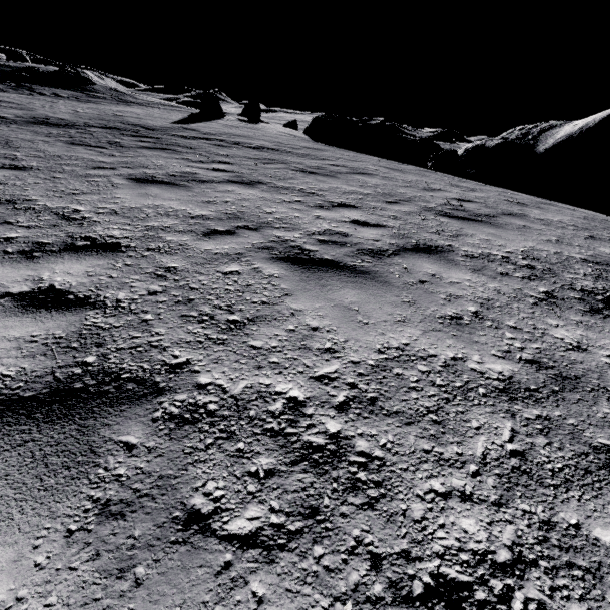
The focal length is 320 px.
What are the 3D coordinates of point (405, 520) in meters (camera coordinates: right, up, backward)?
(0.43, -0.93, -1.38)

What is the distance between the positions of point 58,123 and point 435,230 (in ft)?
42.0

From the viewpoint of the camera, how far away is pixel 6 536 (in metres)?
1.21

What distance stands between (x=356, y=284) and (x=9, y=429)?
268 centimetres

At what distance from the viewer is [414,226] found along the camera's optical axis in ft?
17.5

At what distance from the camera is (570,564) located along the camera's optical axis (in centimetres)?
130

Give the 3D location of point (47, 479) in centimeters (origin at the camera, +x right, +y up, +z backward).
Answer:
(-109, -74, -139)

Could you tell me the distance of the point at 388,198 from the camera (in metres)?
6.98

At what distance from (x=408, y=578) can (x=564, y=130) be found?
24121 millimetres

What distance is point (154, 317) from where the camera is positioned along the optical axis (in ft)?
7.99

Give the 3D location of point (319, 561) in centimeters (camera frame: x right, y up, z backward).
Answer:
(5, -98, -123)

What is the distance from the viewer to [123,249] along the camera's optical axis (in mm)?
3366

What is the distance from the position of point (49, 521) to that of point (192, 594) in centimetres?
63

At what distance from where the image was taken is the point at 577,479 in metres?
1.63

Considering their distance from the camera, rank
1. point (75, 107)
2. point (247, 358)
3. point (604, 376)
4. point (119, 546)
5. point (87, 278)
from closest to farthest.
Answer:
1. point (119, 546)
2. point (247, 358)
3. point (604, 376)
4. point (87, 278)
5. point (75, 107)

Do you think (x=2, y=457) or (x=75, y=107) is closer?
(x=2, y=457)

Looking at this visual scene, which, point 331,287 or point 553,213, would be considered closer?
point 331,287

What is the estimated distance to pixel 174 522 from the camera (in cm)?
129

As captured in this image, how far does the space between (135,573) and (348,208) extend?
560 cm

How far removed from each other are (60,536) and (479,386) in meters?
2.31

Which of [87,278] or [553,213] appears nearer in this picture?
[87,278]

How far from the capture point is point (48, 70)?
24891 millimetres

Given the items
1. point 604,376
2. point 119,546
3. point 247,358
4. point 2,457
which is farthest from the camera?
point 604,376
